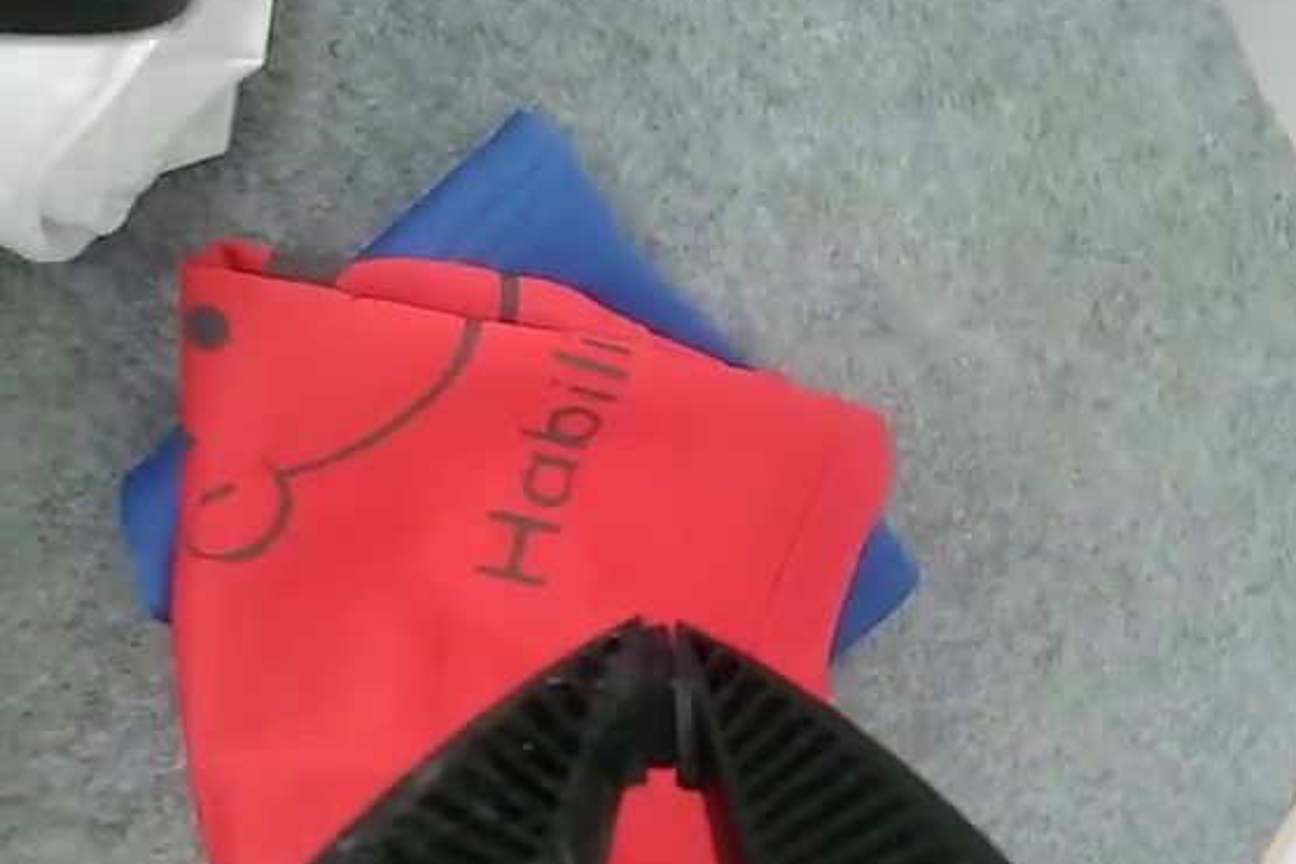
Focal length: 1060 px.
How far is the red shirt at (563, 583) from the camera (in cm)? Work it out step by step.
Physical size ~ 16.1 cm
Edges: (179, 573), (844, 592)
Size in the image = sqrt((844 - 179)**2 + (592 - 573)**2) = 665 px
Depth = focal length * physical size / size in the image = 1060 * 16.1 / 665 = 25.7 cm
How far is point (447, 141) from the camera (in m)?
0.266
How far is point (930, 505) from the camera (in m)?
0.347
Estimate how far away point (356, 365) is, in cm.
22.6
